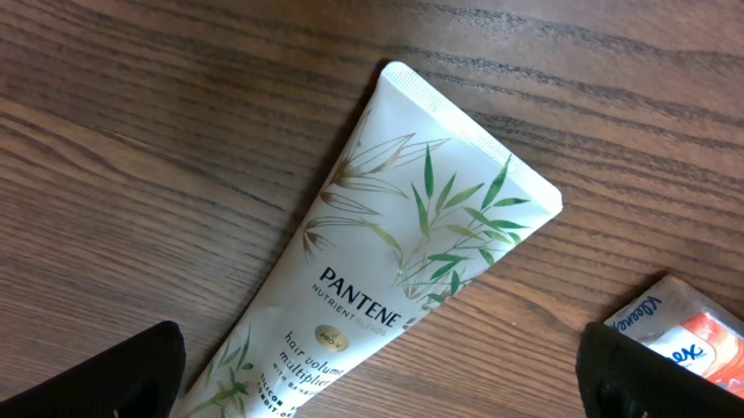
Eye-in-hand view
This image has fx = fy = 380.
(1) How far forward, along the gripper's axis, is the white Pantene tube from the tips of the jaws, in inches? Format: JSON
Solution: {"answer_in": 1.7}
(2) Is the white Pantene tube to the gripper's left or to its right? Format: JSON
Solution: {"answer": "right"}
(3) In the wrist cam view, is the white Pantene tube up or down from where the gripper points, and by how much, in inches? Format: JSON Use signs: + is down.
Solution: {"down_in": -0.8}
